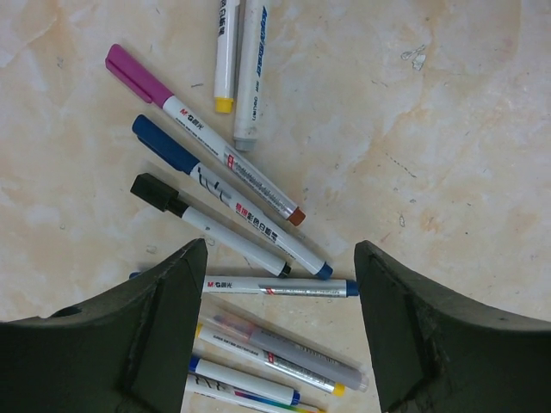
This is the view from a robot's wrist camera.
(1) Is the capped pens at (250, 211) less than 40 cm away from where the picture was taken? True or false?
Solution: true
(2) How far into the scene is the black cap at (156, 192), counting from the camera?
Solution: around 19.2 cm
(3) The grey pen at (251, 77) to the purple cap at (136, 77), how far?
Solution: around 6.3 cm
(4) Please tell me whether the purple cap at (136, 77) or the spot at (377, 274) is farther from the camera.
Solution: the purple cap at (136, 77)
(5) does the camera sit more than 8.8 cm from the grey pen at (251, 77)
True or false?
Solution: true
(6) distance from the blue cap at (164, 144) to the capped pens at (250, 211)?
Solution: around 6.1 cm
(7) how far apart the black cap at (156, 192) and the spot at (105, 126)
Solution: around 5.3 cm
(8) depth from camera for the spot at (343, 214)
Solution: around 19.6 cm
